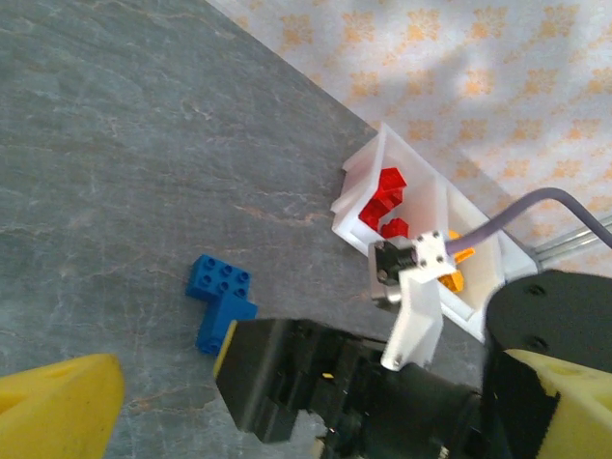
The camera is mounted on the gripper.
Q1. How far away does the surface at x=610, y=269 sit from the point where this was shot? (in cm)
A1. 81.2

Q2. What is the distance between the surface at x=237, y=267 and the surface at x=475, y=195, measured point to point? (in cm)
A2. 64.2

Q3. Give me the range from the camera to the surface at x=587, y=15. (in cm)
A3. 53.6

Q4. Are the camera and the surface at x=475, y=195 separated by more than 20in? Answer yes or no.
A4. yes

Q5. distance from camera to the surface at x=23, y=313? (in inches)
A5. 9.4

